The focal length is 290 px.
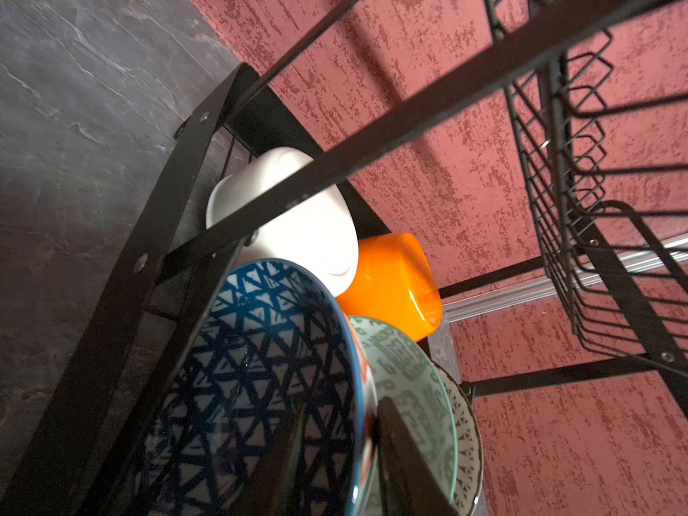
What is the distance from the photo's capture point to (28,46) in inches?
5.86

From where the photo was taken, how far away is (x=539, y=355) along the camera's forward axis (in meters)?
0.632

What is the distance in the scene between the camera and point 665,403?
50.2cm

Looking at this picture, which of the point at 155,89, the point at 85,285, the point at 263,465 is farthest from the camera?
the point at 155,89

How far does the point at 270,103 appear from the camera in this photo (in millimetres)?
210

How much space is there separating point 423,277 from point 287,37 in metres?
0.294

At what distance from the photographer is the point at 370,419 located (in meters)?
0.087

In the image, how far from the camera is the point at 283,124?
8.80 inches

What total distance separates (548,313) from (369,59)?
2.057ft

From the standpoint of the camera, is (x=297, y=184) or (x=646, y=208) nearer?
(x=297, y=184)

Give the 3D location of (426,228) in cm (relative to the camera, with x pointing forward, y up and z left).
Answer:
(55.3, 5.3, -15.5)

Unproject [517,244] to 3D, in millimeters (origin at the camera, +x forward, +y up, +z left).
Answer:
(585, 27, -344)

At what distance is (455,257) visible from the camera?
618 millimetres

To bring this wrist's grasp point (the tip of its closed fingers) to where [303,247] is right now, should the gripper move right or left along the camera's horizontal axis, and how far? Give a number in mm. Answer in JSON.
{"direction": "left", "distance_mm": 20}

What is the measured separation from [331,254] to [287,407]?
0.318ft

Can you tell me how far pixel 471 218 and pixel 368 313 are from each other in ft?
1.246

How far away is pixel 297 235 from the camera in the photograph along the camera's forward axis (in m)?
0.166

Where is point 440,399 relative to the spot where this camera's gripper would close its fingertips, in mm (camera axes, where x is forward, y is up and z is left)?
(51, -17, -51)

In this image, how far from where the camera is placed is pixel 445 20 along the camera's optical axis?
30.9cm

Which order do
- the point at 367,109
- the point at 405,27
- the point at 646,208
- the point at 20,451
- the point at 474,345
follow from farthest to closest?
1. the point at 474,345
2. the point at 646,208
3. the point at 367,109
4. the point at 405,27
5. the point at 20,451

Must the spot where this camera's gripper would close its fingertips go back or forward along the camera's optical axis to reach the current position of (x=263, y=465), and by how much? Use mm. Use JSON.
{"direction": "back", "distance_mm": 27}

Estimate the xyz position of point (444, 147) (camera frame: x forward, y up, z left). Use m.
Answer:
(0.424, 0.151, -0.146)

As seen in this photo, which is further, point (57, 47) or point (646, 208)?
point (646, 208)

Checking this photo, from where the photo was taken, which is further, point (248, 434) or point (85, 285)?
point (85, 285)

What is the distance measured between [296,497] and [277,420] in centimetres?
2.8

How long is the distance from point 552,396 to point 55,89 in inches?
31.21

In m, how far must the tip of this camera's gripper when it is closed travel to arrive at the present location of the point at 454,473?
0.073
